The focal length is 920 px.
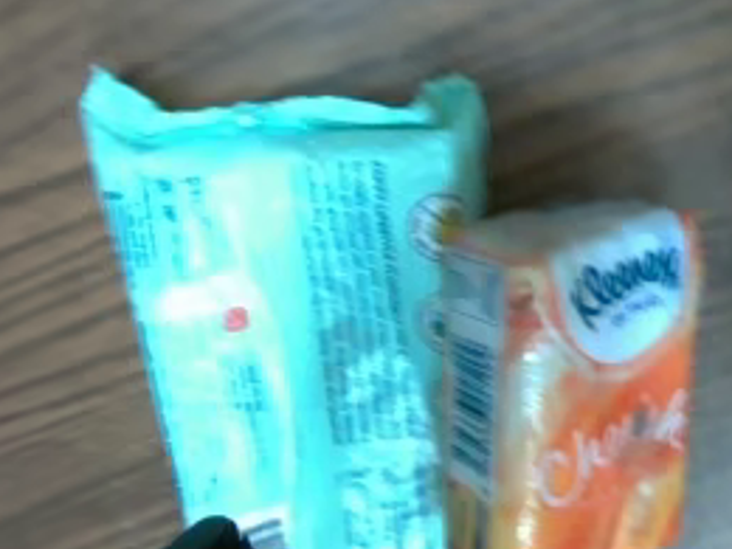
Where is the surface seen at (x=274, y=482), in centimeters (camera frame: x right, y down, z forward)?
(-1.8, 4.3, 19.9)

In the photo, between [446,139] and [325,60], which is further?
[325,60]

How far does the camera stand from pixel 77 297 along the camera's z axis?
0.712 ft

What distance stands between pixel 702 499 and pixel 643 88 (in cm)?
9.9

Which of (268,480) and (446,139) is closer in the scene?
(446,139)

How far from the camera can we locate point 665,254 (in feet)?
0.551

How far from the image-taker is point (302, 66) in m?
0.198

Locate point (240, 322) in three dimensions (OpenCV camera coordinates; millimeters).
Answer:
(-24, 9, 189)

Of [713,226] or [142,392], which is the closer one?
[713,226]

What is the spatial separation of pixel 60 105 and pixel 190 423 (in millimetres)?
73

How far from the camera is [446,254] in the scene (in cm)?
16.8

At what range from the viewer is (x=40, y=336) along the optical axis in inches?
8.68

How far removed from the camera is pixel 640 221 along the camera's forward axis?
6.60 inches

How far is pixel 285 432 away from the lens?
19.5cm

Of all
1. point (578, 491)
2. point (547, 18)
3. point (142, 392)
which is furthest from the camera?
point (142, 392)

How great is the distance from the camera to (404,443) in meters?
0.193

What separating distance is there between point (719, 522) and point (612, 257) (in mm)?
90

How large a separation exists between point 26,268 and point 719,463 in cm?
16.4

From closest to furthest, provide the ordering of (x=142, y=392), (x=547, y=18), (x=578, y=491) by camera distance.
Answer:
(x=578, y=491) < (x=547, y=18) < (x=142, y=392)

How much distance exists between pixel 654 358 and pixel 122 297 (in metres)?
0.118

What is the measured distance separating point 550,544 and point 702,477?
6.3 cm

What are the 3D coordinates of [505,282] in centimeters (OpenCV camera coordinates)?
(2.4, 0.1, 15.5)

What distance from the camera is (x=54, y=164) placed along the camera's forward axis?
0.689 ft
